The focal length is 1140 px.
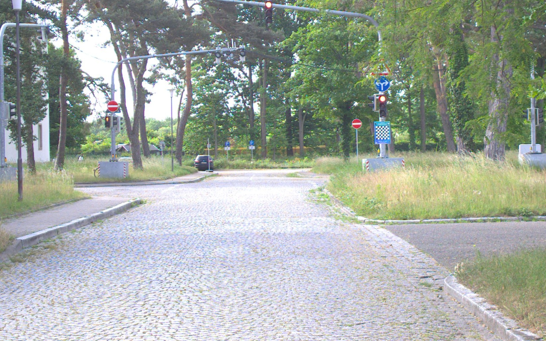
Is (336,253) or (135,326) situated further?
(336,253)

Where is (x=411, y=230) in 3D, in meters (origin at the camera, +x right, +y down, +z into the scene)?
(2.64, 1.13, 21.89)

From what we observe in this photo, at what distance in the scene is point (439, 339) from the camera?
31.0 ft

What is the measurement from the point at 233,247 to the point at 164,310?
22.2 ft

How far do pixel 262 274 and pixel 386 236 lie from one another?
6.93 metres

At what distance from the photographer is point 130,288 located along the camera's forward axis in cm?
1280

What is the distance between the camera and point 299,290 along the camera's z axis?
40.8 feet

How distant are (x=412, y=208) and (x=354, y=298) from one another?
13.0 meters

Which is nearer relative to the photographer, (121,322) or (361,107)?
(121,322)

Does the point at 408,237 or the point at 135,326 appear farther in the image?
the point at 408,237

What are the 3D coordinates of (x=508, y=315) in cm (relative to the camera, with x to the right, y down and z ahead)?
(207, 126, 1002)

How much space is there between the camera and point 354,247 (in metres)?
18.1

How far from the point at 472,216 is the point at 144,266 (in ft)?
34.3

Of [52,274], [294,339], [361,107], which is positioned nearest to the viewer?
[294,339]

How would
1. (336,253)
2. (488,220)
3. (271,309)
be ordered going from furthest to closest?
(488,220) > (336,253) > (271,309)

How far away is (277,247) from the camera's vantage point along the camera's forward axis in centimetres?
1768

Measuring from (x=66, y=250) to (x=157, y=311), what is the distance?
25.2ft

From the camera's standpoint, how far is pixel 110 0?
61.7m

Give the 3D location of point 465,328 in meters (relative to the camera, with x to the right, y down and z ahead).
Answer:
(1.71, 1.40, 10.19)

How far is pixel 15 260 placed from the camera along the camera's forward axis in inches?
689

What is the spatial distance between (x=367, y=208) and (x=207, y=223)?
449cm

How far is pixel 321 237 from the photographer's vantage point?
19876 millimetres

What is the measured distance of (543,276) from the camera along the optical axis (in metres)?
11.2
